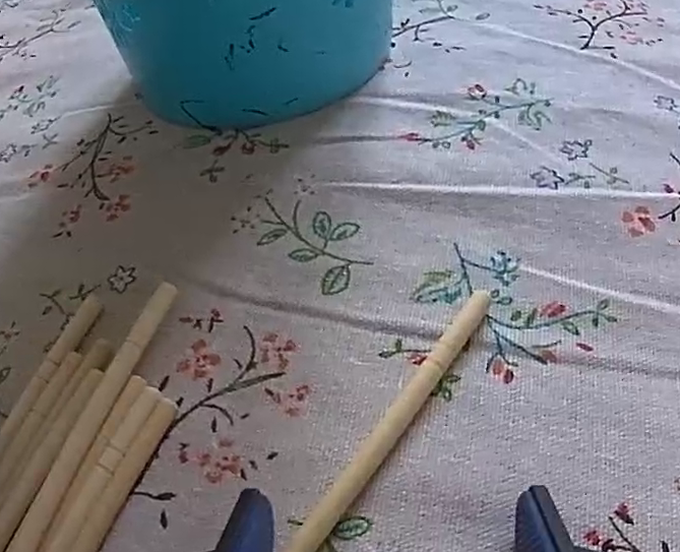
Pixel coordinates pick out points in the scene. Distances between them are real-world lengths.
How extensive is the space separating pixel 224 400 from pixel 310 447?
26 millimetres

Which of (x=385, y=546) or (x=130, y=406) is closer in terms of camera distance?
(x=385, y=546)

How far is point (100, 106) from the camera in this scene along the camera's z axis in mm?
235

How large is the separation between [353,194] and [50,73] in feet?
0.571

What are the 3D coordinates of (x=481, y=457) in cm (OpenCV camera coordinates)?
(3.1, 3.9, 13.0)

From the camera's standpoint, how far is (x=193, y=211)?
0.619ft

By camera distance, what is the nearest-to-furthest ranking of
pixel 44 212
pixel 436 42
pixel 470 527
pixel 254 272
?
pixel 470 527
pixel 254 272
pixel 44 212
pixel 436 42

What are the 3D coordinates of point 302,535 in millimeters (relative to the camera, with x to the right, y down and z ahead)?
(-9, 54, 123)

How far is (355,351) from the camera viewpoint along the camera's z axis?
0.497 ft

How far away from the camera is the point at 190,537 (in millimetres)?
127

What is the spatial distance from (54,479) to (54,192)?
108 mm

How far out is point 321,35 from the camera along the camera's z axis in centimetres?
18.9

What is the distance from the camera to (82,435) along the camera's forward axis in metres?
0.145

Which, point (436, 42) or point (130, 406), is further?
point (436, 42)

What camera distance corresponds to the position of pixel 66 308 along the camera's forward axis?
0.567 ft

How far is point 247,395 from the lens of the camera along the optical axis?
148 mm

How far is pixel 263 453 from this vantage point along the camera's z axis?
0.452 ft

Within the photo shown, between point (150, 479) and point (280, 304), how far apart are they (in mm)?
56

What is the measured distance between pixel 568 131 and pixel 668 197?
4.0 centimetres

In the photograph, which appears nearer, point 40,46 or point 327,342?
point 327,342

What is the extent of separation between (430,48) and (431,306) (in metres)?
0.118

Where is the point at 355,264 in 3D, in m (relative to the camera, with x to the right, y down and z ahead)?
(0.004, -0.003, 0.168)

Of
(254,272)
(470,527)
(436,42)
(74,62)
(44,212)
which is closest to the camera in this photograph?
(470,527)
